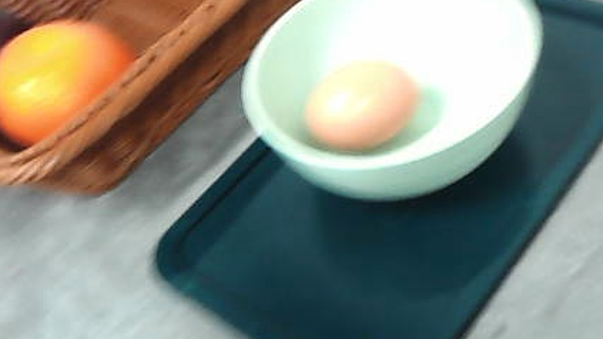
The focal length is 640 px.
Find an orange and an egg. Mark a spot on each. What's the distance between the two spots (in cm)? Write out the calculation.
Orange: at (56, 66), depth ≈ 33.6 cm
Egg: at (364, 104), depth ≈ 30.8 cm
Offset across the image ≈ 16.2 cm
Depth offset = 33.6 - 30.8 = 2.8 cm
Total distance = sqrt(offset across the image^2 + depth offset^2) = sqrt(16.2^2 + 2.8^2) = 16.4 cm
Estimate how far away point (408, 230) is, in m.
0.31
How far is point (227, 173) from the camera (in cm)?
35.1
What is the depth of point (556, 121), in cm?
32.5
